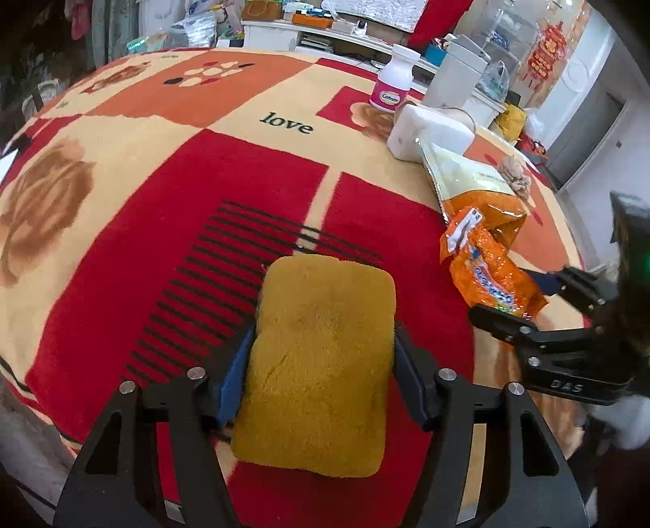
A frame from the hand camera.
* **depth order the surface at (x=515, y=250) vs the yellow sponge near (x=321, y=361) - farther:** the surface at (x=515, y=250)
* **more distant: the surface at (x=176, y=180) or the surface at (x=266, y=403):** the surface at (x=176, y=180)
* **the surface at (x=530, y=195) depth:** 31.6 cm
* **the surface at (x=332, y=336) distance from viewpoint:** 10.0 cm
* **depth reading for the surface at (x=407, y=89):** 27.8 cm
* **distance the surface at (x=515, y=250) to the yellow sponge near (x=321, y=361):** 24.9 cm
